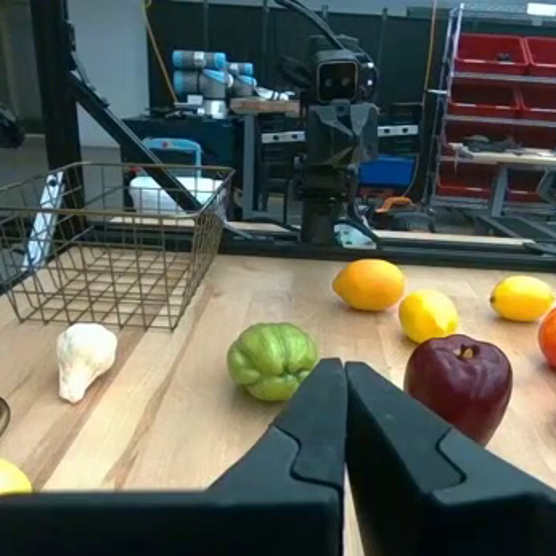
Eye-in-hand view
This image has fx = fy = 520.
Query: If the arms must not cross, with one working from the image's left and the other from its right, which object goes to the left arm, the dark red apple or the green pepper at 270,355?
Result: the green pepper
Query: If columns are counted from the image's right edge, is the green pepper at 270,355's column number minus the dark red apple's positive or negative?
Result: positive
